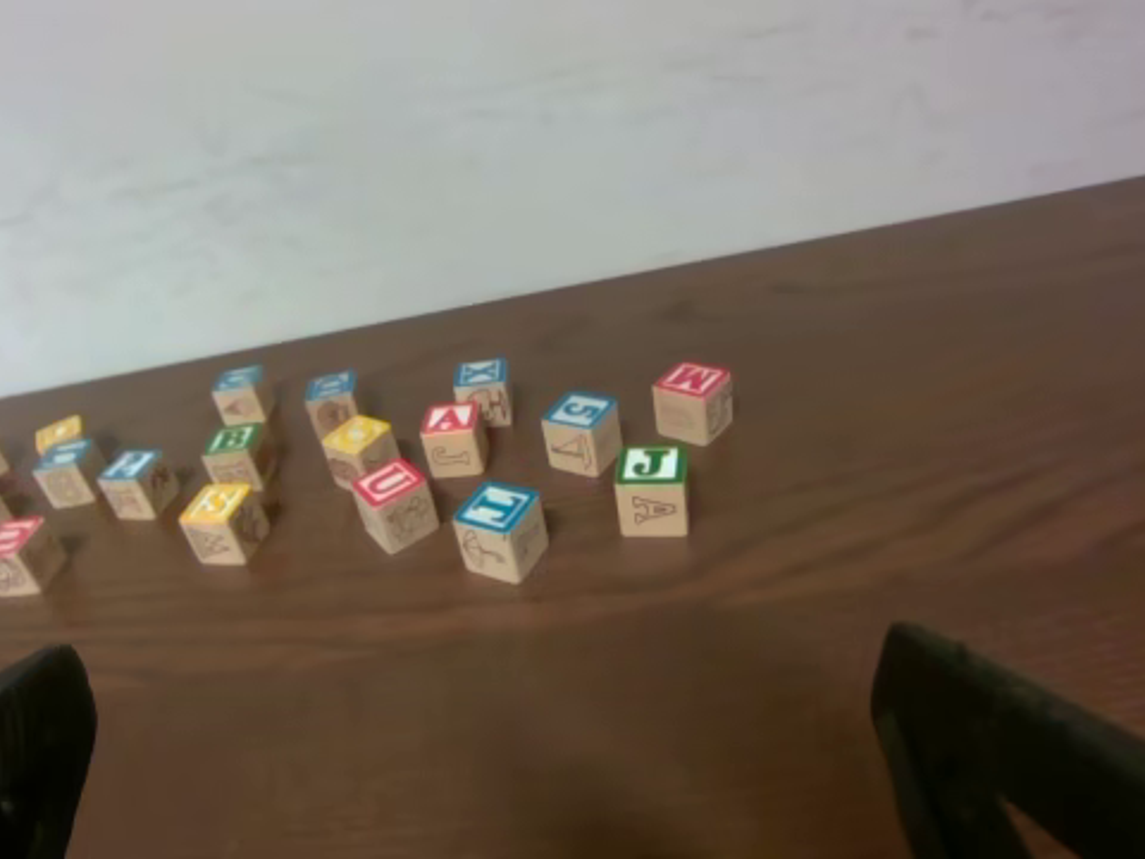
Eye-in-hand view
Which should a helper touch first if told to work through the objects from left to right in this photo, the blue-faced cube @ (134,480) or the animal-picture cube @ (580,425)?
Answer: The blue-faced cube
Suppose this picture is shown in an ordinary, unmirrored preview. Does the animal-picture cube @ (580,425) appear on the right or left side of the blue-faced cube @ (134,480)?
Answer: Right
